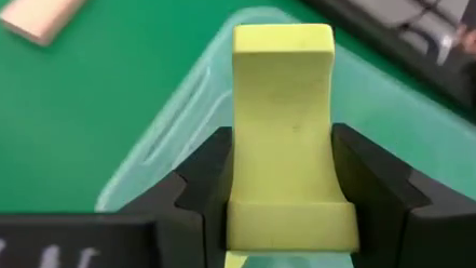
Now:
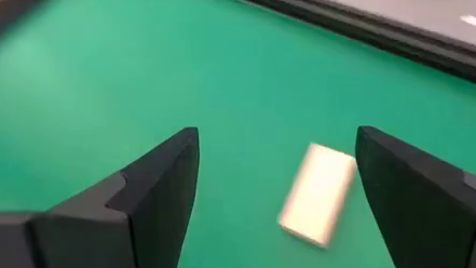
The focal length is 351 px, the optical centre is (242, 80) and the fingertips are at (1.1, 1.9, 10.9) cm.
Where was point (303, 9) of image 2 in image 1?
out of view
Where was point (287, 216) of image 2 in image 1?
[9, 12]
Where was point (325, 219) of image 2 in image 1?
[47, 18]
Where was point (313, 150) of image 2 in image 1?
out of view
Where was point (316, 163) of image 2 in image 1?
out of view
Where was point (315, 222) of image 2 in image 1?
[36, 20]
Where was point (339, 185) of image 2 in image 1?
out of view
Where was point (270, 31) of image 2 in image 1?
out of view
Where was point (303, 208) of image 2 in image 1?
[28, 7]
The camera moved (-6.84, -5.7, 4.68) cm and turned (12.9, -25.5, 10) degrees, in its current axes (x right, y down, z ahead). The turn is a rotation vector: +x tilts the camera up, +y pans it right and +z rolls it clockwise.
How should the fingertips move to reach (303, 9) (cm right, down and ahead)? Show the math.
Match in image 1: out of view, so can't triangulate
Depth ≈ 33.1 cm
Right of the camera = (x − centre x) × depth ÷ focal length = (303 − 242) × 33.1 ÷ 351 = 5.8 cm
Down from the camera = (y − centre y) × depth ÷ focal length = (9 − 80) × 33.1 ÷ 351 = -6.7 cm
Offset = (right, down, depth) − fingertips = (5.8, -6.7, 33.1) − (1.1, 1.9, 10.9) = (4.7, -8.6, 22.2) cm
Between the fingers? no
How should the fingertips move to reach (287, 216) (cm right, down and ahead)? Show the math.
Match in image 1: (9, 12)
Lens distortion: small
With the camera's turn undone = (9, 12) rotated by (-12.9, 25.5, -10) degrees = (193, 119)
Parallax in y = 119 − 216 = -97 px
Pixels from centre = 119 − 80 = 39 px
Depth = (focal length × move down − pixels from centre × move ahead) ÷ parallax = (351 × (-5.7) − 39 × 4.68) ÷ (-97) = (-2000.7 − 182.52) ÷ (-97) = -2183.22 ÷ (-97) = 22.5 cm
Right of the camera = (x − centre x) × depth ÷ focal length = (287 − 242) × 22.5 ÷ 351 = 2.9 cm
Down from the camera = (y − centre y) × depth ÷ focal length = (216 − 80) × 22.5 ÷ 351 = 8.7 cm
Offset = (right, down, depth) − fingertips = (2.9, 8.7, 22.5) − (1.1, 1.9, 10.9) = (1.8, 6.8, 11.6) cm
Between the fingers? no
